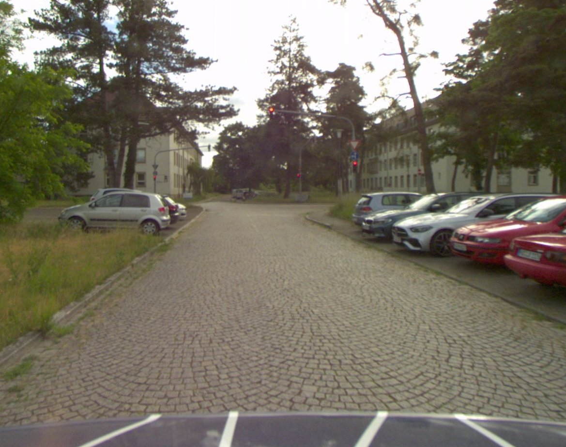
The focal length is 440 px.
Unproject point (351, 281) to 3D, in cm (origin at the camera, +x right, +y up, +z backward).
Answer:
(121, -104, -835)

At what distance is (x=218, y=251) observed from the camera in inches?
465

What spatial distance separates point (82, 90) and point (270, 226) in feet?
58.2

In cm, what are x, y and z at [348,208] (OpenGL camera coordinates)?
(326, 83, -2323)

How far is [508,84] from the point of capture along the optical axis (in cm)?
1693

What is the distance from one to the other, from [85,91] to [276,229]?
2039cm

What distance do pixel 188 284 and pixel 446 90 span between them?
4023 centimetres

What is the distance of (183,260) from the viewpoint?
1064cm

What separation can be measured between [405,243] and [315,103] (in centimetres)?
4581

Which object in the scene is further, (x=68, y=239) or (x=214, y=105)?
(x=214, y=105)

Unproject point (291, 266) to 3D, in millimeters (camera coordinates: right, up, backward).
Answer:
(123, -914, -9663)

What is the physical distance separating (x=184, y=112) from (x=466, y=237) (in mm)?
25352

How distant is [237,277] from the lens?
8367 millimetres

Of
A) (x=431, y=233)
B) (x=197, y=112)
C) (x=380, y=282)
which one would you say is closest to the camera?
(x=380, y=282)

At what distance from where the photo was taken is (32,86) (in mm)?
11275

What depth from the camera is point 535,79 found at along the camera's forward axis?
54.1ft

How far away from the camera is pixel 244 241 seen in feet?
45.9

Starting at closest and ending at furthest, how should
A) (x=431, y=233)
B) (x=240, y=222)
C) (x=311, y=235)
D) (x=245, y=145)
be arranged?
(x=431, y=233)
(x=311, y=235)
(x=240, y=222)
(x=245, y=145)

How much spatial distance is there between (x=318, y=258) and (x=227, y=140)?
61296mm

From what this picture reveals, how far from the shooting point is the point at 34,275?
6.95m

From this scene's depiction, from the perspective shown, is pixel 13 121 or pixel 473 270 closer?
pixel 473 270

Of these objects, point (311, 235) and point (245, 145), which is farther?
point (245, 145)

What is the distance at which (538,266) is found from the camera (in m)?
6.81
